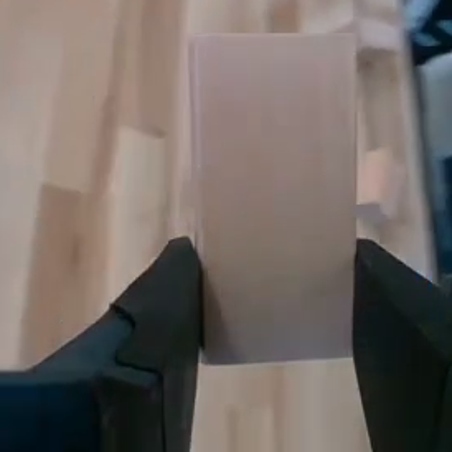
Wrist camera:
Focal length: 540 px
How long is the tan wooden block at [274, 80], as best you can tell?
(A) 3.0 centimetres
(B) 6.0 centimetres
(B) 6.0 centimetres
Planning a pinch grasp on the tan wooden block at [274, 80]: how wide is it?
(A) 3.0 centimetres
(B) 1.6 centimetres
(A) 3.0 centimetres
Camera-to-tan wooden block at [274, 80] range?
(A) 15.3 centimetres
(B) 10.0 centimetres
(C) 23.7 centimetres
(B) 10.0 centimetres
